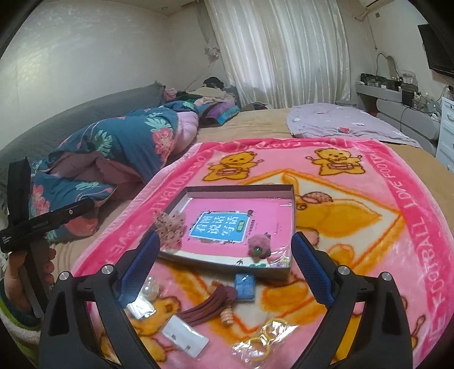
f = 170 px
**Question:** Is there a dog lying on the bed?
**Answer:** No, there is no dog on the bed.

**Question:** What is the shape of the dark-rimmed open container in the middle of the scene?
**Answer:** Roughly rectangular.

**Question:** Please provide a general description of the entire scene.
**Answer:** The photograph shows a bedroom in which a bright, cartoon-patterned blanket is spread over a bed. A shallow container and several small objects rest upon it, with black gripper parts visible in the foreground. A light-coloured curtain hangs in the background, and a patterned, bunched-up blanket lies to the left.

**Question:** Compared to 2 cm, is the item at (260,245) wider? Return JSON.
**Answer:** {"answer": true}

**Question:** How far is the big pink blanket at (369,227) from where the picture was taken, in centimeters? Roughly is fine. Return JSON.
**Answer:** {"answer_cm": 26}

